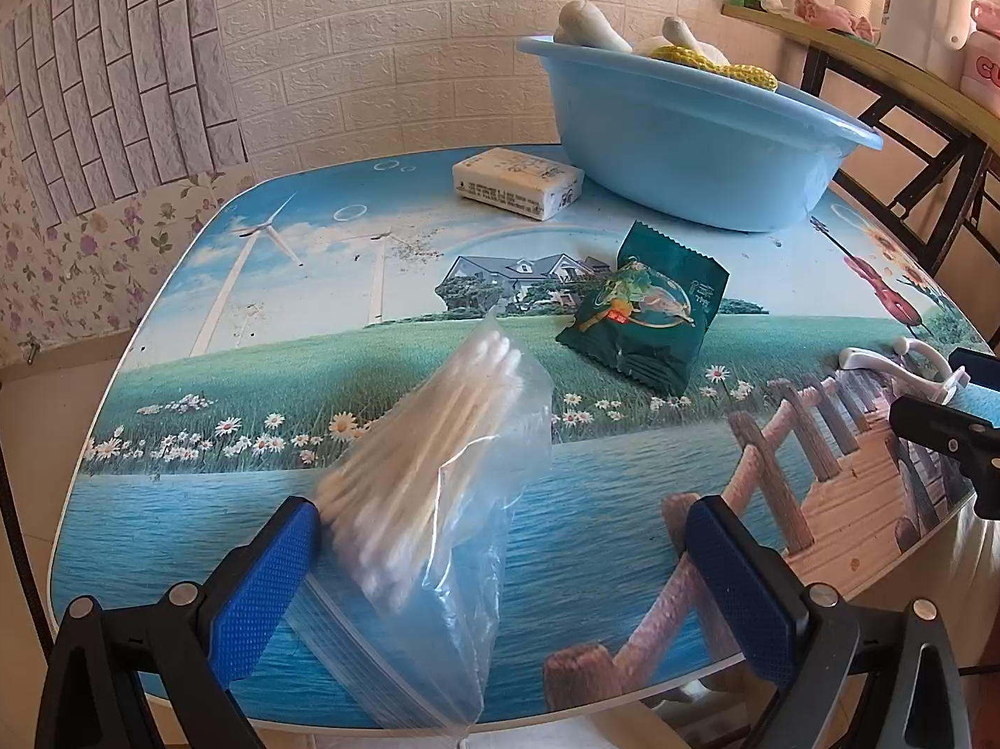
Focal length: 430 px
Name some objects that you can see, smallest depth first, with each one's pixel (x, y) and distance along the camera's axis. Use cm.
bag of cotton swabs: [400, 603], 9.0 cm
yellow mesh item: [756, 76], 13.3 cm
green snack packet: [648, 321], 15.5 cm
blue plastic basin: [683, 142], 17.9 cm
white small box: [528, 185], 21.1 cm

